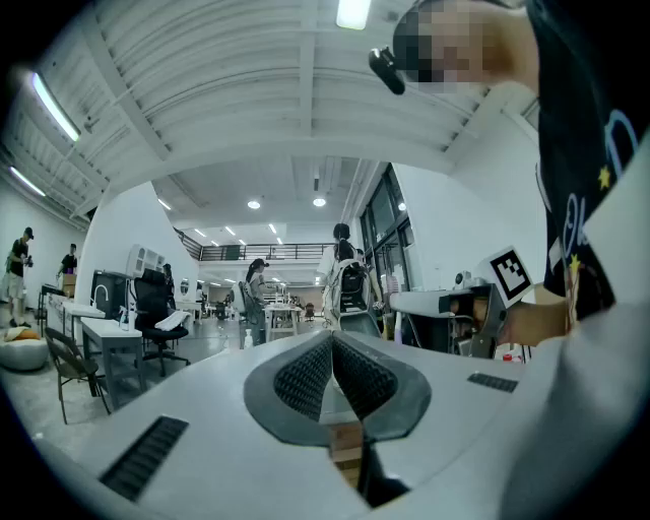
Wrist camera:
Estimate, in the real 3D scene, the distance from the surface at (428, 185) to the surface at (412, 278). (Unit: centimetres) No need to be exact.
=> It's about 206 centimetres.
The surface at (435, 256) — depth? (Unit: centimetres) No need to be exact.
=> The depth is 220 centimetres.
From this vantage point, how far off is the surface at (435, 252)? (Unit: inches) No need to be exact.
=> 87 inches from the camera.
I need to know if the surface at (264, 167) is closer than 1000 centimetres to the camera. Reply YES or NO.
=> YES
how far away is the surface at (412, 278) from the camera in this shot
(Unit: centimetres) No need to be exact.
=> It's 329 centimetres away.
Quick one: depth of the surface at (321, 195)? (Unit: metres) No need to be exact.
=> Somewhere near 6.64 metres.
